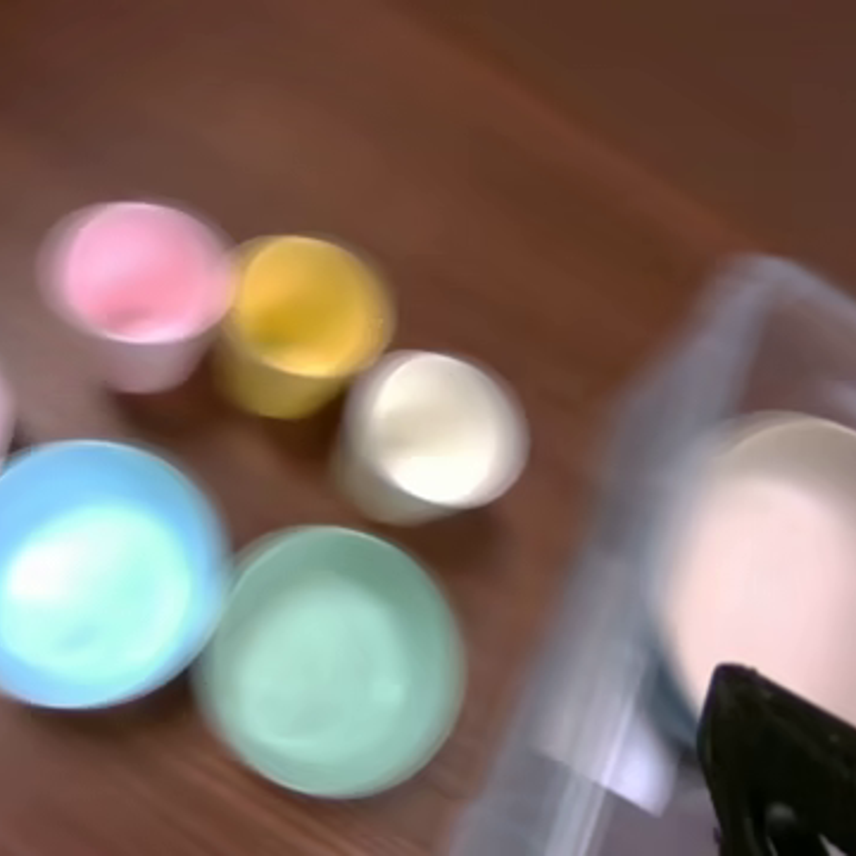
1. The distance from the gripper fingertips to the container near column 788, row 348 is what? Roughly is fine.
439 millimeters
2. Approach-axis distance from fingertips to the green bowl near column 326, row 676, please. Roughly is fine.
226 millimeters
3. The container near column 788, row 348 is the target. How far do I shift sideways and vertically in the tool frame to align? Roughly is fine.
right 257 millimeters, down 79 millimeters
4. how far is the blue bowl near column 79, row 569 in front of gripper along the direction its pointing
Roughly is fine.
242 millimeters
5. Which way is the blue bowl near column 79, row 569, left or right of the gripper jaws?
left
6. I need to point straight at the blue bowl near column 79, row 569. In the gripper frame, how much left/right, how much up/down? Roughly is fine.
left 129 millimeters, down 158 millimeters
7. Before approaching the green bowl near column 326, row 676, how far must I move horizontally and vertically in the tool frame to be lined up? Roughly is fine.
left 7 millimeters, down 212 millimeters
